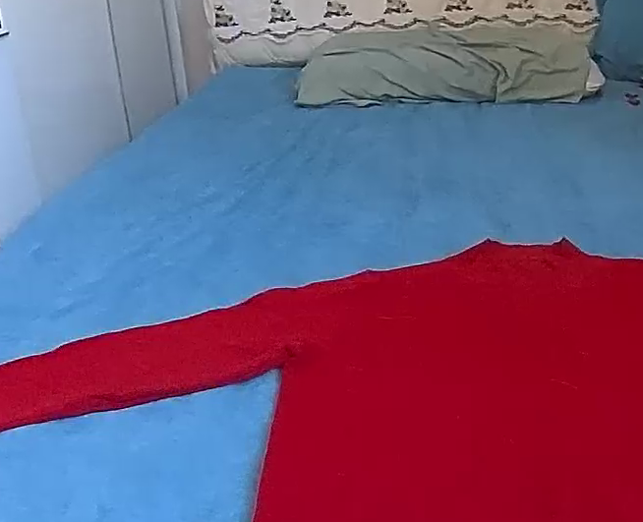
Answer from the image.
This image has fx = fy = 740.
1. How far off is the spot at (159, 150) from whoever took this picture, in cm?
140.4 cm
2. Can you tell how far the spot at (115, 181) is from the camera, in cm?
125.3 cm
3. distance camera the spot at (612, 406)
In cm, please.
50.6 cm
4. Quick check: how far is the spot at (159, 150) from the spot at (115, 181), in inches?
6.8 in
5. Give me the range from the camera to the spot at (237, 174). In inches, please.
48.2 in
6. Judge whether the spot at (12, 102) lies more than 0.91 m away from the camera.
Yep
